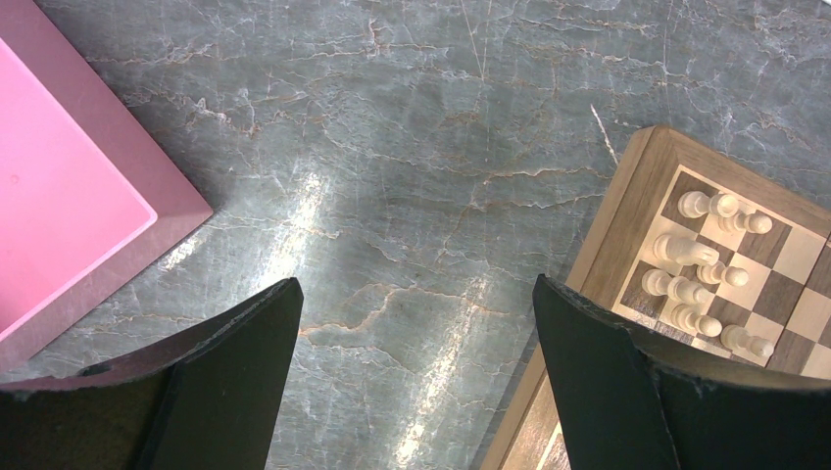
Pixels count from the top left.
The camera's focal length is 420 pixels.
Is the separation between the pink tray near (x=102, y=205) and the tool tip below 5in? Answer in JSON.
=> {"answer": false}
